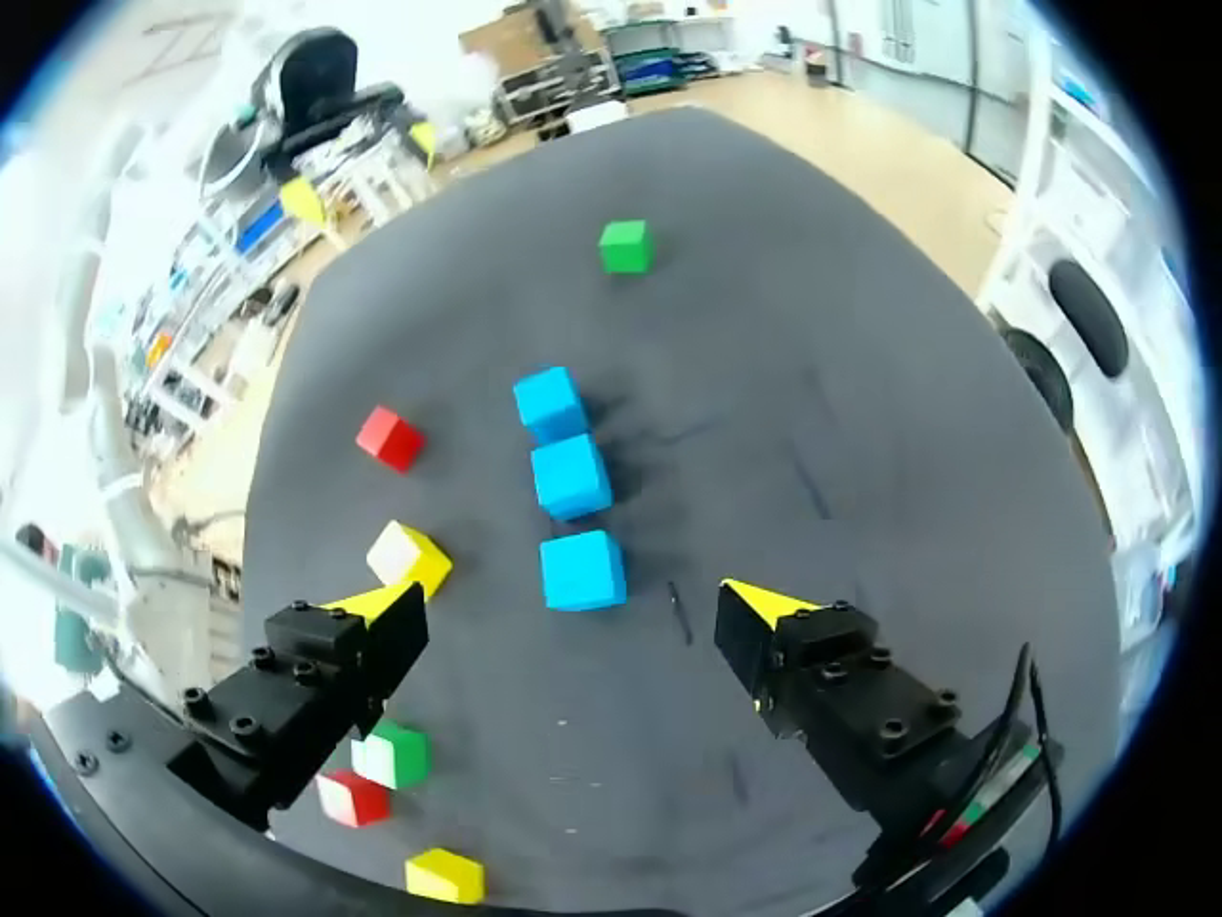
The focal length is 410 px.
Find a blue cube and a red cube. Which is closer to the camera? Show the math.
Blue cube: at (583, 564), depth ≈ 16.5 cm
Red cube: at (388, 438), depth ≈ 24.1 cm
Depths: 16.5 < 24.1
Closer: blue cube
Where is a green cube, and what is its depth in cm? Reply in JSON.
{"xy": [625, 243], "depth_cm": 26.2}
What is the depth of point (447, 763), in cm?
16.0
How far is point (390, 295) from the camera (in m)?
0.385
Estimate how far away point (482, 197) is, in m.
0.437
